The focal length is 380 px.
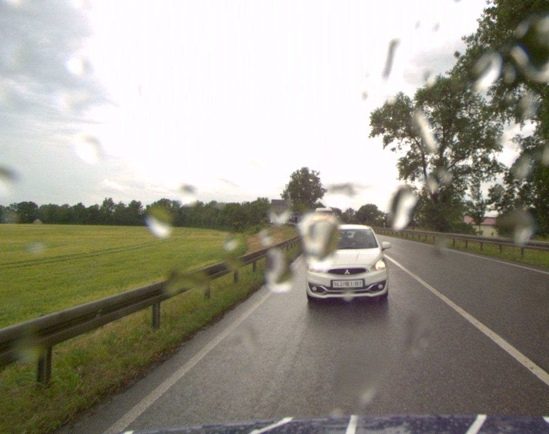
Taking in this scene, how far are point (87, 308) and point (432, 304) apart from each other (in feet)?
35.1

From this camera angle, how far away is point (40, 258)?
35.4m

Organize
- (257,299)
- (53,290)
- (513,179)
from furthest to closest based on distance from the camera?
(513,179), (53,290), (257,299)

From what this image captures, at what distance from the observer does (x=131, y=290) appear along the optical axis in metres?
17.6

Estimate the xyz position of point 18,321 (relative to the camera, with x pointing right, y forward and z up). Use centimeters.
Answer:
(-714, 1285, -308)

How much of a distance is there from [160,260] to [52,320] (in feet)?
70.3

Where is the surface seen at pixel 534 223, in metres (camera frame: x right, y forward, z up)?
(35.40, 44.77, -0.74)

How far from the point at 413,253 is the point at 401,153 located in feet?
124

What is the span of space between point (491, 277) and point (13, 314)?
14.9m

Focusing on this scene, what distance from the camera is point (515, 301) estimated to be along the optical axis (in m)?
6.60

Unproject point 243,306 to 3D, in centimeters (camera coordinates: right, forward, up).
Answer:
(-50, 803, -185)

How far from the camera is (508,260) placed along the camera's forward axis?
13.0 m

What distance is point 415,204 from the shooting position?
54111 mm

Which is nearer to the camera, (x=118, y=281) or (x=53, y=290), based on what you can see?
(x=53, y=290)

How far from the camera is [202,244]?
59222mm

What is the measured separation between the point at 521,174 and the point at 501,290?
4747cm

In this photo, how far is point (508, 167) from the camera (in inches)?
1899

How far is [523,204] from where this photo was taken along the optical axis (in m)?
41.2

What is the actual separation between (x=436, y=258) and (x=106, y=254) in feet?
107

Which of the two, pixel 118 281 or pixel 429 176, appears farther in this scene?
pixel 429 176

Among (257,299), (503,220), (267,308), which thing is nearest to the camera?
(267,308)

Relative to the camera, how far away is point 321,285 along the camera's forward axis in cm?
676

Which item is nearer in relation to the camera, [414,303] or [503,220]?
[414,303]
